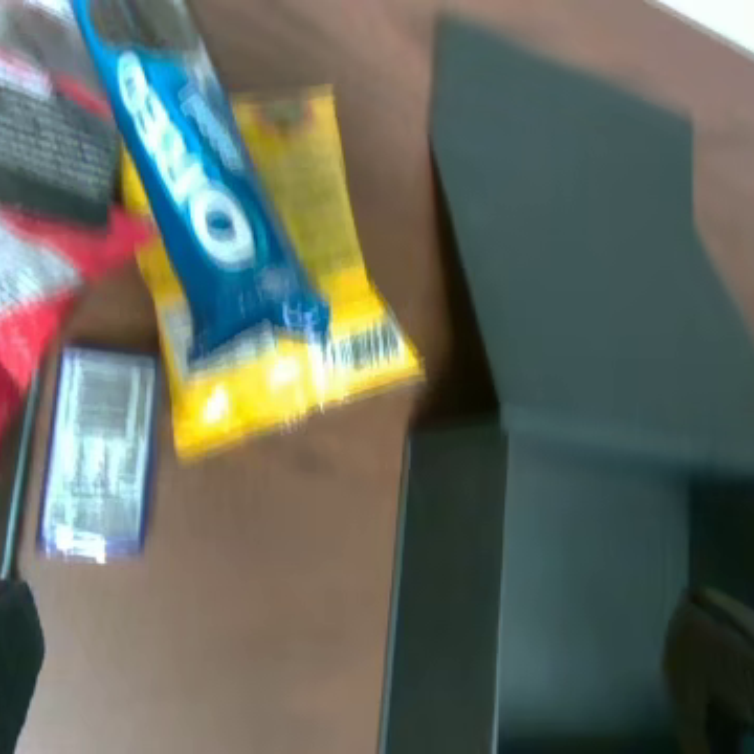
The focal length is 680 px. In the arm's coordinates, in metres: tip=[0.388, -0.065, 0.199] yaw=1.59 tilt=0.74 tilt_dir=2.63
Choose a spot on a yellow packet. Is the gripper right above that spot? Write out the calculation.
Yellow packet: pixel (273, 378)
Spot straight below the gripper: (140, 536)
Offset right in the picture ≈ 0.047 m
Offset up in the picture ≈ 0.064 m
Picture right, in the arm's axes = (cos(yaw), sin(yaw)) = (cos(1.59), sin(1.59)) = (-0.019, 1.000)
Picture up, in the arm's axes = (-sin(yaw), cos(yaw)) = (-1.000, -0.019)
Move = offset right × picture right + offset up × picture up = 0.047 × (-0.019, 1.000) + 0.064 × (-1.000, -0.019) = (-0.065, 0.046) m
Goal = tip + move = (0.388, -0.065) + (-0.065, 0.046) = (0.323, -0.019) m
Length of the move = √((-0.065)² + 0.046²) = 0.080 m
Lined up (within 0.02 m)? 0.080 ≥ 0.02, so no
